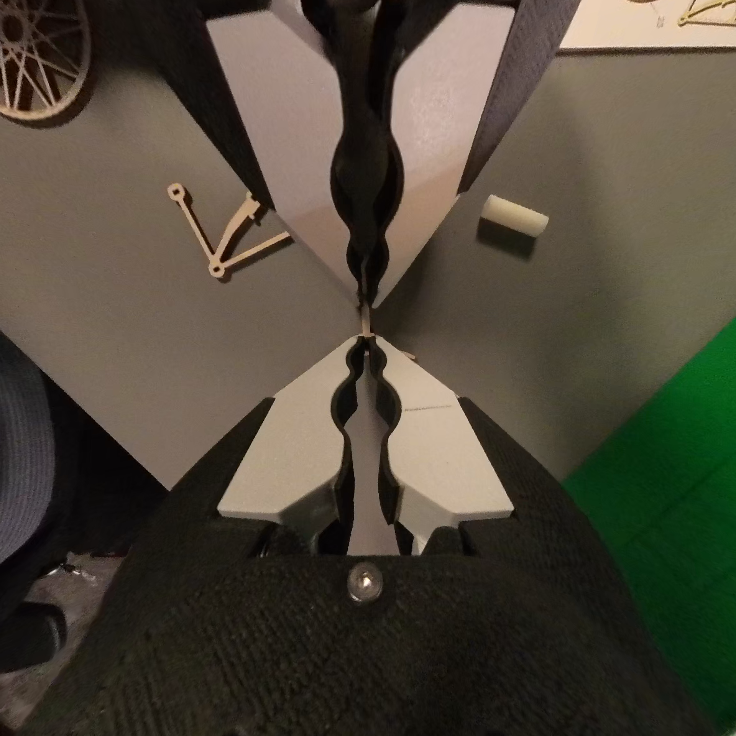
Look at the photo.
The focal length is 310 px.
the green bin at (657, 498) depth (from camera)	4.8 inches
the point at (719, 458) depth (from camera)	4.5 inches
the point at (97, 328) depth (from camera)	6.4 inches
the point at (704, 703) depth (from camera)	3.1 inches
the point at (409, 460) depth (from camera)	3.0 inches
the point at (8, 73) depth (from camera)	5.4 inches
